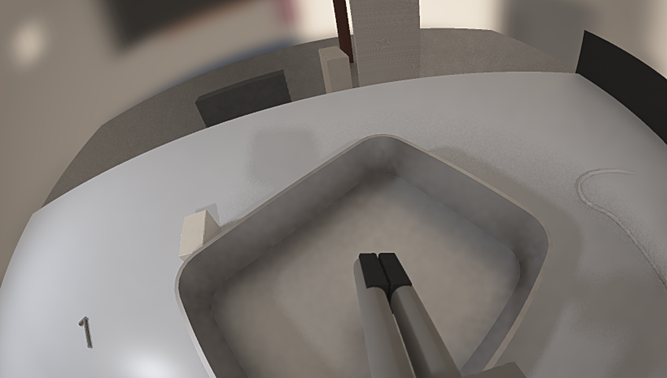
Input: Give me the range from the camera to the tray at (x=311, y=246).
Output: About 19.3cm
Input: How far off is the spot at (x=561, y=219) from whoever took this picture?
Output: About 16.5cm
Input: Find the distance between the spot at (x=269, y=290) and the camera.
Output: About 17.0cm
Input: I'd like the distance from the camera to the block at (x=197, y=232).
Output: About 18.3cm
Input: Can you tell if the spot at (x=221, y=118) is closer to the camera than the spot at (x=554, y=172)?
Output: No
